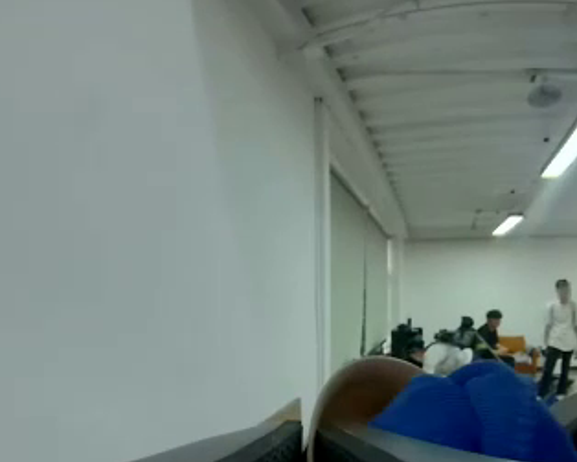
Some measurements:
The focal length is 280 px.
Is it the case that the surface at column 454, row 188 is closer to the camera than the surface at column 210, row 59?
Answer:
No.
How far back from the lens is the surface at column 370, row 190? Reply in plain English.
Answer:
The surface at column 370, row 190 has a depth from the camera of 301 cm.
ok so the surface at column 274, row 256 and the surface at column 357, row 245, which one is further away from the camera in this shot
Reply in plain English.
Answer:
Comparing how far the surface at column 274, row 256 and the surface at column 357, row 245 are from the camera, the farther is the surface at column 357, row 245.
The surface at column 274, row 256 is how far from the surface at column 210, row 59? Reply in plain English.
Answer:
The direct distance between the surface at column 210, row 59 and the surface at column 274, row 256 works out to 74 cm.
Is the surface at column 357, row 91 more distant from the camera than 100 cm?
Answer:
Yes.
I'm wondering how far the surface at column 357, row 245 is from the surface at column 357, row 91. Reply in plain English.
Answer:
The Euclidean distance from the surface at column 357, row 91 to the surface at column 357, row 245 measures 162 cm.
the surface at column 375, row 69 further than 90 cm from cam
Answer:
Yes.
